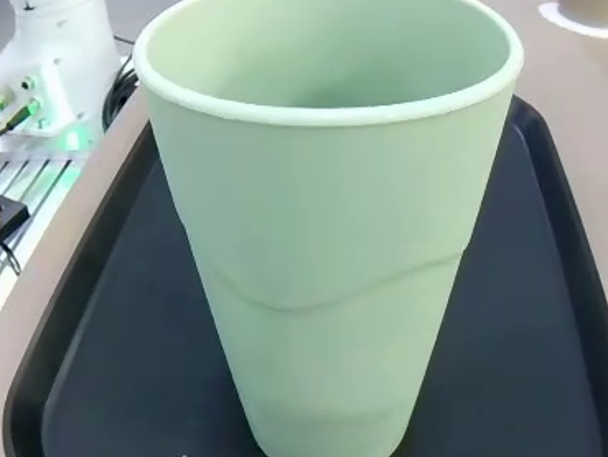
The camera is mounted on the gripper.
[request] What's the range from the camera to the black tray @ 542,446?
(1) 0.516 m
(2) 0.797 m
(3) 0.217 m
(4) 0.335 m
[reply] 3
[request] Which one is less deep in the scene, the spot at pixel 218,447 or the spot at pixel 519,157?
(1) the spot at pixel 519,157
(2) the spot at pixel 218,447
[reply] 2
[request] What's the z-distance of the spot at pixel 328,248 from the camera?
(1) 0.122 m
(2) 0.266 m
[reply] 1
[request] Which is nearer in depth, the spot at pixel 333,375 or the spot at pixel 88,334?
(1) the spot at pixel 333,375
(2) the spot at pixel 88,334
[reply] 1
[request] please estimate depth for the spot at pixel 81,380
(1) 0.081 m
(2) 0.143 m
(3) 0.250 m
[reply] 3
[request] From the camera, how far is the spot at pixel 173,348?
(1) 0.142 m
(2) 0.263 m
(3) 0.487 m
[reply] 2
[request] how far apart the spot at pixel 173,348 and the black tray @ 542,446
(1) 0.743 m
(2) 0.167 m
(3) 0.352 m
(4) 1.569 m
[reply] 2
